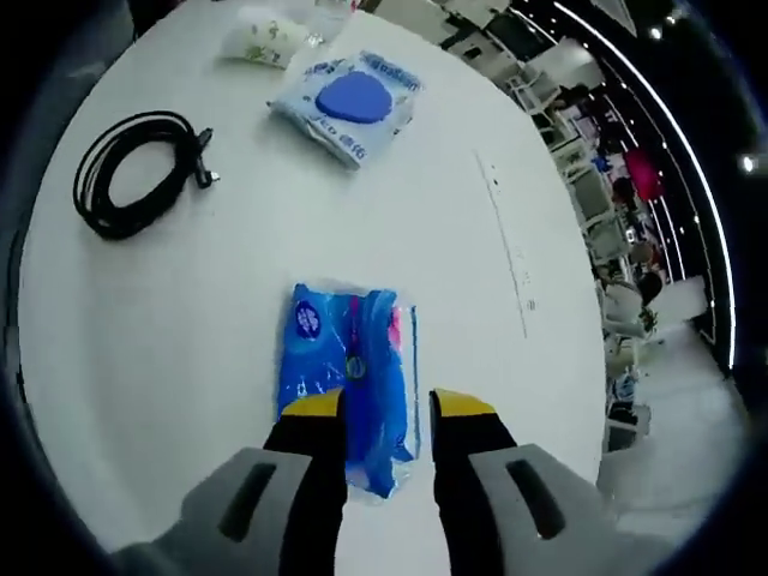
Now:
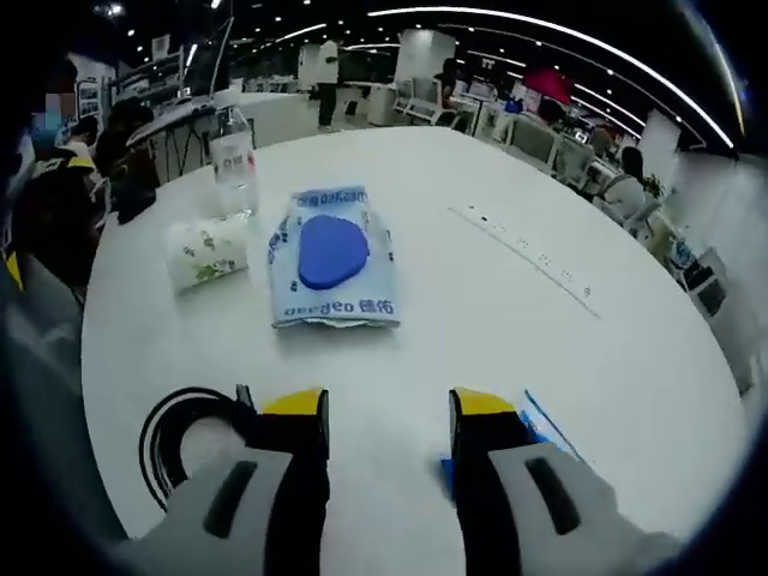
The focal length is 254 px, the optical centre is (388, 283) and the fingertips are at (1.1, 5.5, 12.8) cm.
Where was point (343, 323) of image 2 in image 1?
[317, 135]
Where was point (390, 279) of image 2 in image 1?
[382, 142]
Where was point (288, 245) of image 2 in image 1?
[328, 76]
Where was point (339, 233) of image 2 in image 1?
[372, 93]
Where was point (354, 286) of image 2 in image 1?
[350, 127]
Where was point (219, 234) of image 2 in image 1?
[284, 29]
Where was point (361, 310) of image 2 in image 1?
[339, 138]
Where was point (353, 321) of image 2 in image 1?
[325, 139]
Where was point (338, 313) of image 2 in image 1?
[321, 127]
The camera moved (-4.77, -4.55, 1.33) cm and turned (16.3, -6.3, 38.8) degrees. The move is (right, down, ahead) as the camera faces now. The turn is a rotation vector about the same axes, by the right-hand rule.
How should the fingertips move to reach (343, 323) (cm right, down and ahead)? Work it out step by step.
In image 1: (317, 135)
Lens distortion: too large to triangulate
Depth by eye ~ 19.3 cm
Right of the camera = (x - centre x) * depth / focal length = (343 - 388) * 19.3 / 254 = -3.4 cm
Down from the camera = (y - centre y) * depth / focal length = (323 - 283) * 19.3 / 254 = 3.0 cm
From the fingertips = (right, down, depth) - fingertips = (-3.4, 3.0, 19.3) - (1.1, 5.5, 12.8) = (-4.5, -2.5, 6.5) cm
Between the fingers? no
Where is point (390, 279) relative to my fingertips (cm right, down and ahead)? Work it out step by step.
In image 1: (382, 142)
Lens distortion: too large to triangulate
Depth by eye ~ 24.1 cm
Right of the camera = (x - centre x) * depth / focal length = (390 - 388) * 24.1 / 254 = 0.2 cm
Down from the camera = (y - centre y) * depth / focal length = (279 - 283) * 24.1 / 254 = -0.4 cm
From the fingertips = (right, down, depth) - fingertips = (0.2, -0.4, 24.1) - (1.1, 5.5, 12.8) = (-0.9, -5.9, 11.3) cm
Between the fingers? no
